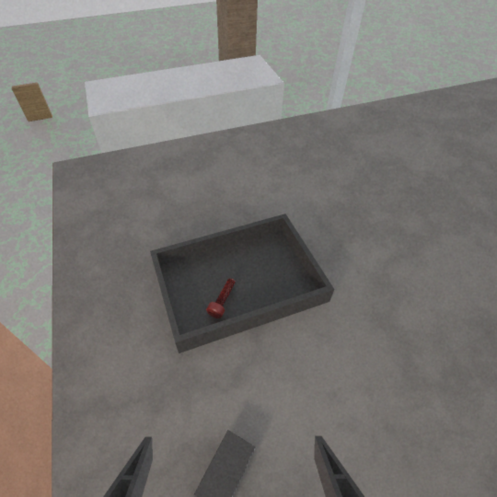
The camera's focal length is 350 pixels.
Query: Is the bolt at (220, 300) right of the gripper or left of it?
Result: Horizontally, the bolt at (220, 300) is offset from the gripper to the left.
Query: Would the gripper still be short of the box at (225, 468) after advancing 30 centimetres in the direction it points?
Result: No
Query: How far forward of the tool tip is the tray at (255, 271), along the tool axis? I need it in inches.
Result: Counting only the direction the gripper points, the tray at (255, 271) is ahead of the jaw tips by 14.8 inches.
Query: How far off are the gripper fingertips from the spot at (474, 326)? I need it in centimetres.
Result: Straight-line range from the fingertips to the spot at (474, 326): 44.9 centimetres.
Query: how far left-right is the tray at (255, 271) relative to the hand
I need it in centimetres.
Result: With respect to the gripper tips, the lateral displacement of the tray at (255, 271) is 3.4 centimetres right.
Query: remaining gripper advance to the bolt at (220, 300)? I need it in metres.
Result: The forward distance from the fingertips along the approach axis to the bolt at (220, 300) is 0.322 metres.
